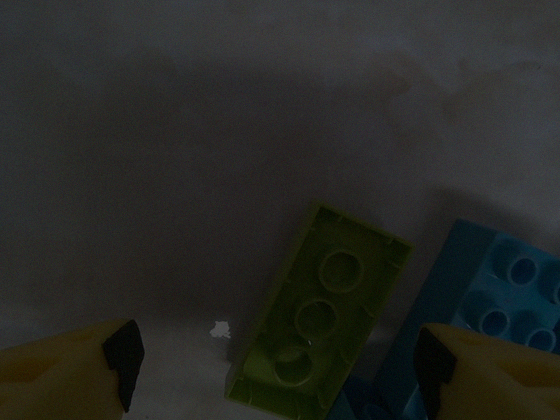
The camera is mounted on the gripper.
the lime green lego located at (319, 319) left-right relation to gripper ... right
